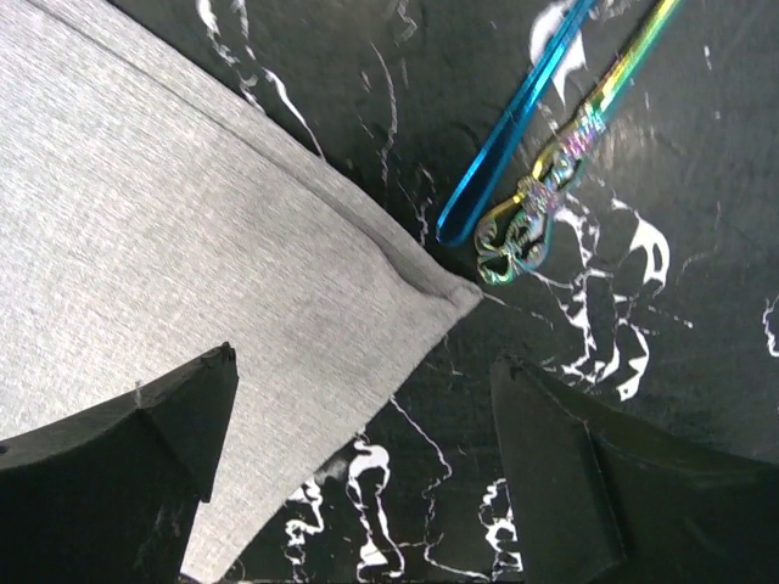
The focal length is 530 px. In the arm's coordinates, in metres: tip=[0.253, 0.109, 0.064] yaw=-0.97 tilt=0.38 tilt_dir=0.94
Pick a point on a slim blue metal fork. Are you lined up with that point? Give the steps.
Slim blue metal fork: at (478, 183)
Where the gripper would land: (384, 275)
Gap right in the picture ≈ 0.031 m
Gap up in the picture ≈ 0.037 m
Picture right, in the arm's axes = (cos(yaw), sin(yaw)) = (cos(-0.97), sin(-0.97)) = (0.565, -0.825)
Picture up, in the arm's axes = (-sin(yaw), cos(yaw)) = (0.825, 0.565)
Move = gap right × picture right + gap up × picture up = 0.031 × (0.565, -0.825) + 0.037 × (0.825, 0.565) = (0.048, -0.005) m
Goal = tip + move = (0.253, 0.109) + (0.048, -0.005) = (0.301, 0.104) m
Distance to move = √(0.048² + (-0.005)²) = 0.048 m
Lined up (within 0.02 m)? 0.048 ≥ 0.02, so no
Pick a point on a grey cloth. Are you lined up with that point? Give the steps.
Grey cloth: at (116, 230)
Where the gripper would land: (384, 275)
Gap right in the picture ≈ -0.102 m
Gap up in the picture ≈ 0.014 m
Picture right, in the arm's axes = (cos(yaw), sin(yaw)) = (cos(-0.97), sin(-0.97)) = (0.565, -0.825)
Picture up, in the arm's axes = (-sin(yaw), cos(yaw)) = (0.825, 0.565)
Move = gap right × picture right + gap up × picture up = -0.102 × (0.565, -0.825) + 0.014 × (0.825, 0.565) = (-0.046, 0.092) m
Goal = tip + move = (0.253, 0.109) + (-0.046, 0.092) = (0.207, 0.201) m
Distance to move = √((-0.046)² + 0.092²) = 0.103 m
Lined up (within 0.02 m)? 0.103 ≥ 0.02, so no
